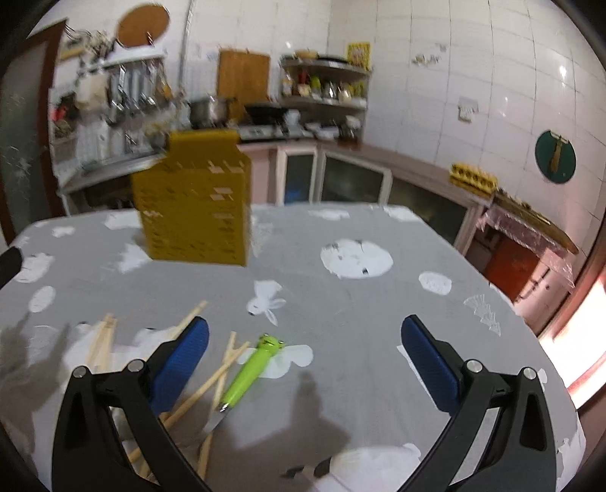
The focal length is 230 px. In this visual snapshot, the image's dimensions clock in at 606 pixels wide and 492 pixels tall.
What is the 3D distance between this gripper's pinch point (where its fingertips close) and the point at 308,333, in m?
0.108

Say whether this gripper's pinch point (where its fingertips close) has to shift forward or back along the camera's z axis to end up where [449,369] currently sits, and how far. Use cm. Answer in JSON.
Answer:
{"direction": "back", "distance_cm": 6.7}

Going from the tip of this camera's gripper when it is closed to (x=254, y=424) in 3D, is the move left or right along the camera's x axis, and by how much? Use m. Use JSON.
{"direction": "left", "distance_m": 0.039}

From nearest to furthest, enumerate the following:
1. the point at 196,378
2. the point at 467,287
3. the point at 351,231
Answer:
the point at 196,378
the point at 467,287
the point at 351,231

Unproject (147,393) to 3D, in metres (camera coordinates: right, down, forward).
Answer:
(-0.051, 0.047, 0.052)

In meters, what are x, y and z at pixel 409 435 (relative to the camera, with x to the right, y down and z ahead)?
(0.088, 0.156, 0.132)

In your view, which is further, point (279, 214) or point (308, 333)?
point (279, 214)

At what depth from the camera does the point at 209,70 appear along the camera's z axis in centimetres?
117.1

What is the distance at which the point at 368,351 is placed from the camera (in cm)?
21.1

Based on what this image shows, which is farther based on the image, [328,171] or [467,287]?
[328,171]

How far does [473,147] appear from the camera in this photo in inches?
45.52

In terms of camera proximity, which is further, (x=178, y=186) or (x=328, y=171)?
(x=328, y=171)

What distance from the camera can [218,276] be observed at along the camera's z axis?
0.282m

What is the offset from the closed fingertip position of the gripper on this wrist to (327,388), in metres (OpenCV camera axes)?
(0.020, 0.084, 0.045)

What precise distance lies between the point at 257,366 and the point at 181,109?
162.5 centimetres

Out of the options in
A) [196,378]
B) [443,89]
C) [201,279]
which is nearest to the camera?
[196,378]

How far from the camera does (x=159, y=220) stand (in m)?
0.262

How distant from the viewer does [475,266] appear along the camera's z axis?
1.305m

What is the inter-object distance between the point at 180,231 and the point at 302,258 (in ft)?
0.564

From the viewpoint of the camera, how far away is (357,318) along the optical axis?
246mm

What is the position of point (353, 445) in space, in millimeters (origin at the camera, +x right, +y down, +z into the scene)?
(39, 152, 129)

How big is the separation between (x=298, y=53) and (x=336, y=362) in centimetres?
197.0

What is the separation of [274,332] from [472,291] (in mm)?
303

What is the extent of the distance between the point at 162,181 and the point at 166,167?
0.080m

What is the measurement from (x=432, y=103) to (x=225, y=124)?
1.414 m

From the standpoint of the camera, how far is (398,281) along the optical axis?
0.306m

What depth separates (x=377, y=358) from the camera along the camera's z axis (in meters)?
0.203
